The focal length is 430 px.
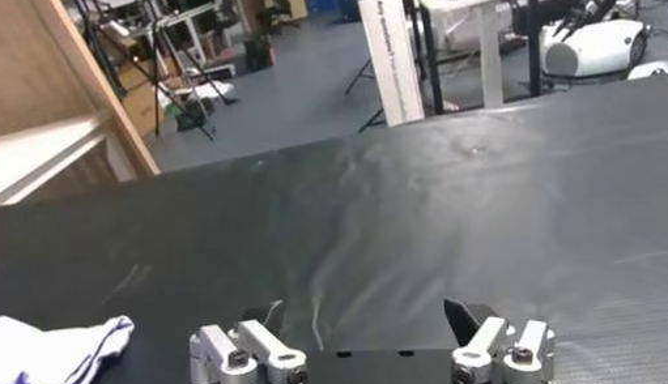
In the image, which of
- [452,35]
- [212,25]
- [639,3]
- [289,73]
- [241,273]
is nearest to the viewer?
[241,273]

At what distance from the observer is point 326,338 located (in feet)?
0.995

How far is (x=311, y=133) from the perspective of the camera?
2964mm

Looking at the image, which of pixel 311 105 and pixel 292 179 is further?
pixel 311 105

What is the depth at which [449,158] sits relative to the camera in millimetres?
473

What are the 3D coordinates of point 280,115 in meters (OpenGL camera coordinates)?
(-0.429, 0.610, -3.494)

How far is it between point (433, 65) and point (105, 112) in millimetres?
1575

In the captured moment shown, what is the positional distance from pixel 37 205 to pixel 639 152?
825mm

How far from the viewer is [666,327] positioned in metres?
0.239

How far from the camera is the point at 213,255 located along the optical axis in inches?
17.19

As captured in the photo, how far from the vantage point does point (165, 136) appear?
12.523 ft

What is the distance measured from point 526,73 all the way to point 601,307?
2828mm

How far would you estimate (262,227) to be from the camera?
17.97 inches

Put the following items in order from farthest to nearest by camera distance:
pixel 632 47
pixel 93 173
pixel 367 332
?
pixel 632 47 → pixel 93 173 → pixel 367 332

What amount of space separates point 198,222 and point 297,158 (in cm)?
15.6

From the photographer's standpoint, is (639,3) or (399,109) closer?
(399,109)

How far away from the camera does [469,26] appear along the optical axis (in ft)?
11.425

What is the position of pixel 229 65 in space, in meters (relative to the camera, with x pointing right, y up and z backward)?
(-1.278, 1.538, -5.348)

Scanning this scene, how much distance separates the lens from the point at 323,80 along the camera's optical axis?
403.1 centimetres

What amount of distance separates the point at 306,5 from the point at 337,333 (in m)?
7.544

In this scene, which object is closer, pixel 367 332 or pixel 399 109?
pixel 367 332

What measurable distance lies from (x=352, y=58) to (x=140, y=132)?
7.141ft

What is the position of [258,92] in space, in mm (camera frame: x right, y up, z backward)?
(-756, 994, -4355)
